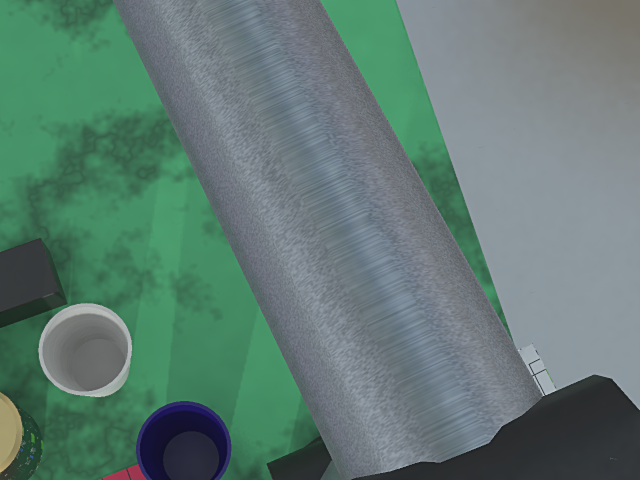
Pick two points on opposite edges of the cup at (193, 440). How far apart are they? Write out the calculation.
Physical span ≈ 7.3 cm
Opposite edges: (137, 440), (230, 440)
Apparent span = 230 − 137 = 93 px
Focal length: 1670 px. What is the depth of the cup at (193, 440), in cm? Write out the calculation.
Distance = focal length × physical span / apparent span = 1670 × 7.3 / 93 = 131.1 cm
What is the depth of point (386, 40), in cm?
148.3
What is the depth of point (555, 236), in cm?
206.3
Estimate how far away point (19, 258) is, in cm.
138.2
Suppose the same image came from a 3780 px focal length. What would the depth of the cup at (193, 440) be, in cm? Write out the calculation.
Distance = focal length × physical span / apparent span = 3780 × 7.3 / 93 = 296.7 cm
